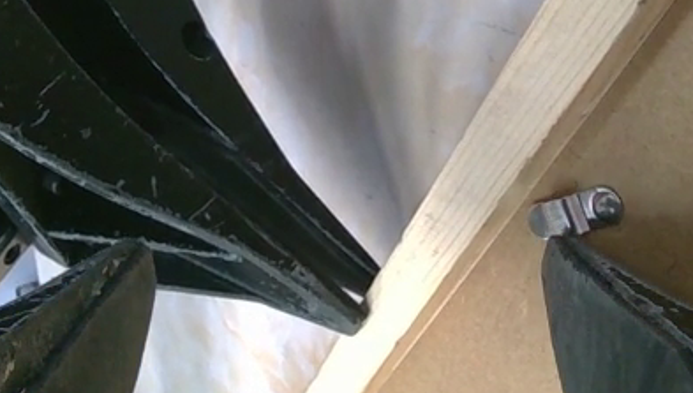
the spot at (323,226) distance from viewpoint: 18.4 cm
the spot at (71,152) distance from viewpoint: 14.4 cm
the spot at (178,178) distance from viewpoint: 15.6 cm
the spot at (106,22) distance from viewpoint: 15.3 cm
